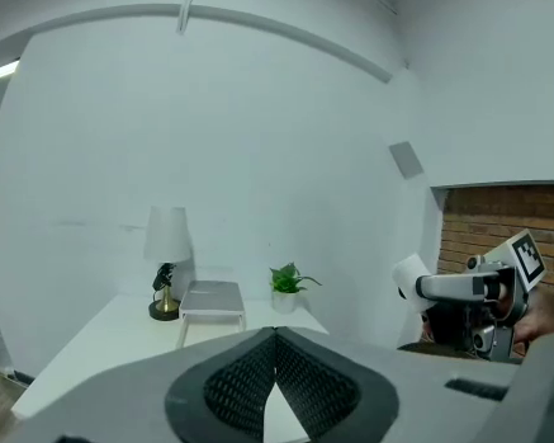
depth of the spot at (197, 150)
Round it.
about 73 cm
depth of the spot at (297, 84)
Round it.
about 86 cm
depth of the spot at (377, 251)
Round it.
about 104 cm
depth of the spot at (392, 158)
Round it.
about 107 cm
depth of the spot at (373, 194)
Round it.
about 102 cm
